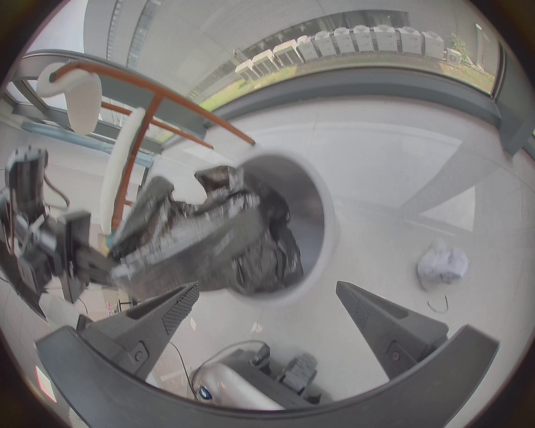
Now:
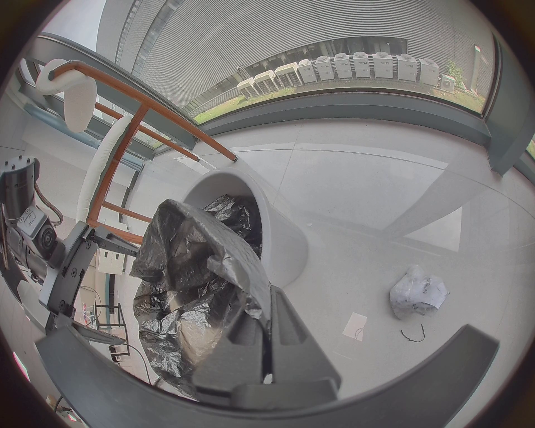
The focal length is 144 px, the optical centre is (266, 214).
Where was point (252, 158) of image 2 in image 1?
[272, 141]
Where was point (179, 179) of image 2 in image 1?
[194, 170]
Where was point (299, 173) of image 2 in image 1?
[323, 153]
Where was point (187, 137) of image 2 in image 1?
[197, 126]
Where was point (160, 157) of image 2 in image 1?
[169, 151]
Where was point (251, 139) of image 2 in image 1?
[267, 121]
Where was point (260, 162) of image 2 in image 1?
[280, 144]
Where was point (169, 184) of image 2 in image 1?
[183, 175]
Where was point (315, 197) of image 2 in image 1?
[342, 176]
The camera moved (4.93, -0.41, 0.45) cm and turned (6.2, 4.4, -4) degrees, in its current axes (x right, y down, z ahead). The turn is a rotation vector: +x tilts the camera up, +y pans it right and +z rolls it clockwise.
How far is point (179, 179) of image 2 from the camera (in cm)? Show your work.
Match in image 1: (194, 170)
Lens distortion: too large to triangulate
Depth ≈ 84.8 cm
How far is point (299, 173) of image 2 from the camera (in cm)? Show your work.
Match in image 1: (323, 153)
Lens distortion: too large to triangulate
Depth ≈ 41.0 cm
